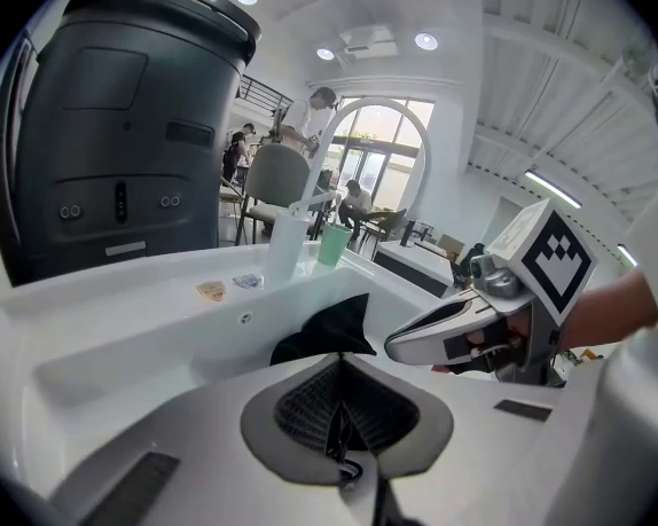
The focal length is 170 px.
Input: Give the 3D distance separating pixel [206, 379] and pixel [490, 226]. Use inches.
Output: 204.2 inches
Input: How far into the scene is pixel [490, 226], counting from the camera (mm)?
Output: 3224 millimeters
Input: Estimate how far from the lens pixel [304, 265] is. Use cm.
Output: 37.4 centimeters
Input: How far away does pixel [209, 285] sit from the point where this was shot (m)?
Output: 0.221 meters
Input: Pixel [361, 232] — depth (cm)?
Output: 322.2 centimeters
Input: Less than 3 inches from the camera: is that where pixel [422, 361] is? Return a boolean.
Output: False
